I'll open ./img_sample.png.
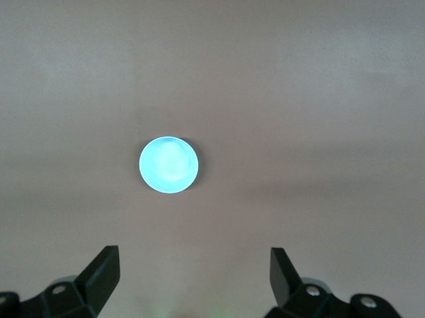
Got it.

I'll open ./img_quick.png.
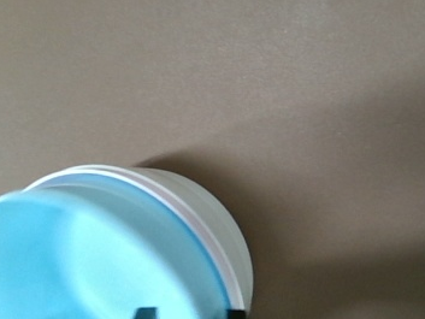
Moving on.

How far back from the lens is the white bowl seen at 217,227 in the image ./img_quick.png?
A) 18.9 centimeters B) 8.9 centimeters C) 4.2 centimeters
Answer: A
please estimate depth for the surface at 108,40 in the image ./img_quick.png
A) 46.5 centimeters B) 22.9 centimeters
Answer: B
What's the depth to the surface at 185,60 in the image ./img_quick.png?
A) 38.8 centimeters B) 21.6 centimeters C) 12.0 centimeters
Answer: B
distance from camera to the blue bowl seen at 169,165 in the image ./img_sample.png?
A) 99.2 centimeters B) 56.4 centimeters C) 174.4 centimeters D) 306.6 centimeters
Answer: B
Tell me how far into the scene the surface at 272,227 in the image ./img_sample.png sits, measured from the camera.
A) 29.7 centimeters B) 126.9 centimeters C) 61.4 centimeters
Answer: C
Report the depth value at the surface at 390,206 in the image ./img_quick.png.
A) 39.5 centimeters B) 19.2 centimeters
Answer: B
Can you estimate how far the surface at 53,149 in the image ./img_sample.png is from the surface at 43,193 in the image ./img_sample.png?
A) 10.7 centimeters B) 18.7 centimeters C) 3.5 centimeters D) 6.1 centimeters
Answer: A
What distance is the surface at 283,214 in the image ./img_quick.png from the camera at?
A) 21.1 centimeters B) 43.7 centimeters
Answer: A
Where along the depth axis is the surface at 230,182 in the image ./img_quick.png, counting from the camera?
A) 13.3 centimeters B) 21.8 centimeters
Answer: B
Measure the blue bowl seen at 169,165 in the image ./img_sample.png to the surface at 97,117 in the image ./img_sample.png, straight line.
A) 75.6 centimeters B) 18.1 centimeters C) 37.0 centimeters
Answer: B
